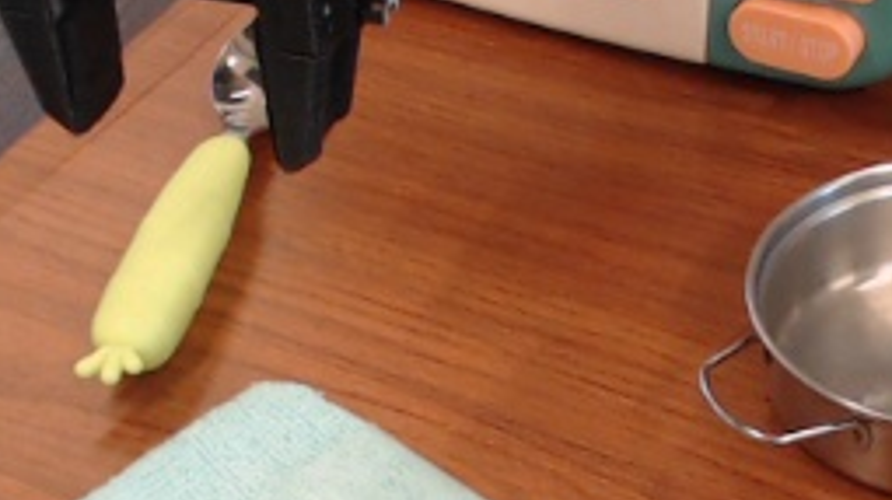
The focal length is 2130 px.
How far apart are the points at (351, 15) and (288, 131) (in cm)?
3.2
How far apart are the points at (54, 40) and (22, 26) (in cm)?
0.7
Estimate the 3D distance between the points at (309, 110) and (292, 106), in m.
0.004
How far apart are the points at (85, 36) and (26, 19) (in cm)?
1.9
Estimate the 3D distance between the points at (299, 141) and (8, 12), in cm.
7.1
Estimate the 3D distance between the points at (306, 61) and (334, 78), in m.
0.031
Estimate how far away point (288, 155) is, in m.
0.491
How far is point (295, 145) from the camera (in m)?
0.488
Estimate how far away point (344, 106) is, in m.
0.505
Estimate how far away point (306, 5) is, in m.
0.459
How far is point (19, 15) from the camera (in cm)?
48.1
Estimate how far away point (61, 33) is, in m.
0.486
